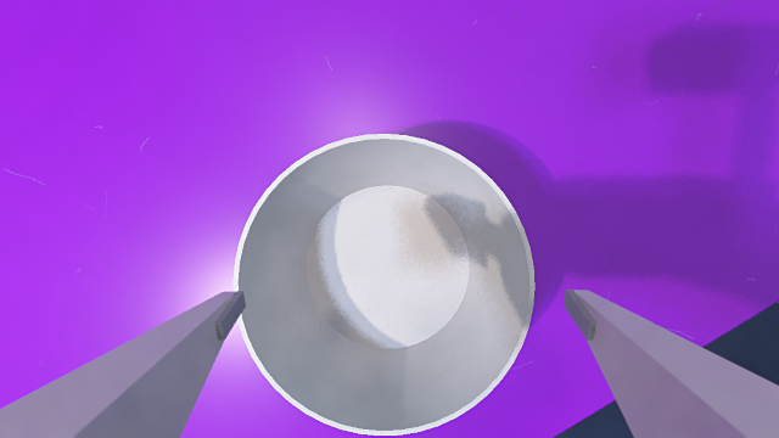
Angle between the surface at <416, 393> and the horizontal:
79 deg
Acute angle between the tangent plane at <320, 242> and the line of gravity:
90 deg
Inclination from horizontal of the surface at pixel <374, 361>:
75 deg
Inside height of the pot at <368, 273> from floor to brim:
79 mm
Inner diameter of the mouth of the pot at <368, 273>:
145 mm
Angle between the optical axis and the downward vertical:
1 deg
